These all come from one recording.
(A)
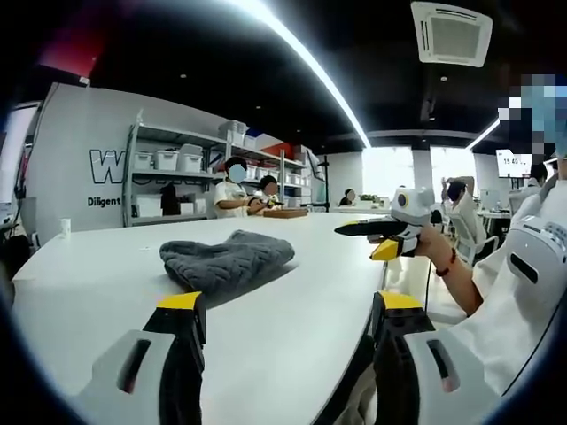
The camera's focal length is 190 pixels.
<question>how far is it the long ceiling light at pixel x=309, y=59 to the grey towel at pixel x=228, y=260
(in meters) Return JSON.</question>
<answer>{"answer_m": 2.30}</answer>
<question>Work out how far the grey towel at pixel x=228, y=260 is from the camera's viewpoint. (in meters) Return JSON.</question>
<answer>{"answer_m": 0.27}</answer>
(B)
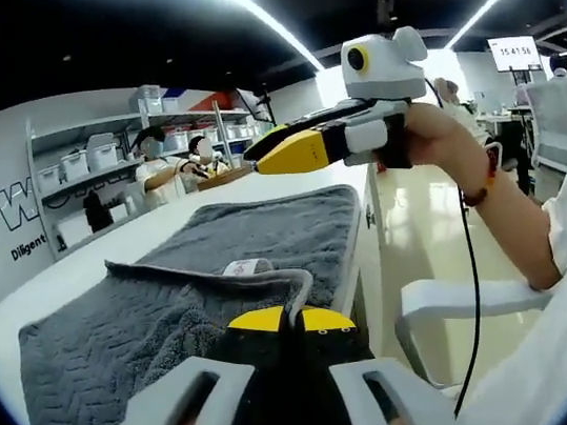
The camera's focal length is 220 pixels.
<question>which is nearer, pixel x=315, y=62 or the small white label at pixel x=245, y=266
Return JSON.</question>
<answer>{"answer": "small white label at pixel x=245, y=266"}</answer>
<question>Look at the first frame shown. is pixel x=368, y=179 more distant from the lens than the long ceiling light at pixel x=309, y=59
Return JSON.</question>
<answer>{"answer": true}</answer>
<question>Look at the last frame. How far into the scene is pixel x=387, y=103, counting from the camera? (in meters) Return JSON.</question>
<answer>{"answer_m": 0.15}</answer>
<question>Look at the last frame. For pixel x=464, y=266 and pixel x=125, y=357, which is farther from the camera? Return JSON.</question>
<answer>{"answer": "pixel x=464, y=266"}</answer>
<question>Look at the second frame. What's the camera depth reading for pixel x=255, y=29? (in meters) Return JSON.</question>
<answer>{"answer_m": 2.47}</answer>
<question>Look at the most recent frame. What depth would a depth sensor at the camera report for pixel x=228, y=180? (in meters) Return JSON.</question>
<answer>{"answer_m": 1.24}</answer>
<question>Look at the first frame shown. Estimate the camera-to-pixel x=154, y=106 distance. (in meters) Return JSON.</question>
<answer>{"answer_m": 2.02}</answer>
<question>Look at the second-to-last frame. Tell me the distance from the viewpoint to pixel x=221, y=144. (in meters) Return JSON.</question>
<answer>{"answer_m": 2.70}</answer>
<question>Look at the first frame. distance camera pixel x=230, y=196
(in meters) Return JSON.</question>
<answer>{"answer_m": 1.83}</answer>
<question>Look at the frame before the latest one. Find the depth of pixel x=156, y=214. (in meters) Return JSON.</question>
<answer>{"answer_m": 1.99}</answer>
